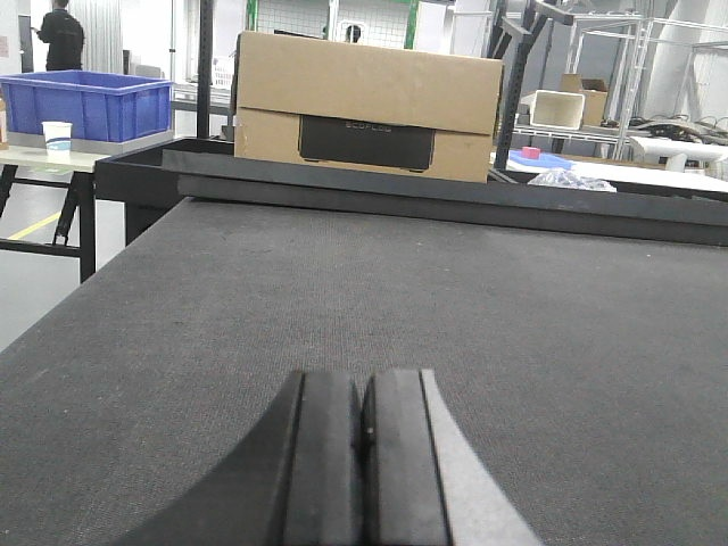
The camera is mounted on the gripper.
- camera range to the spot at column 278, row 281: 634 millimeters
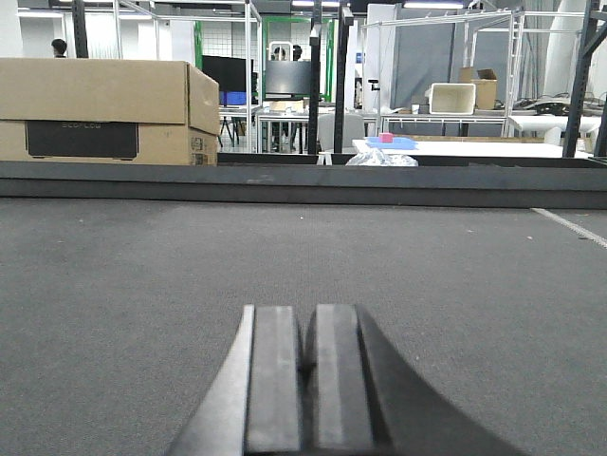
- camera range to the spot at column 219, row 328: 470 millimeters
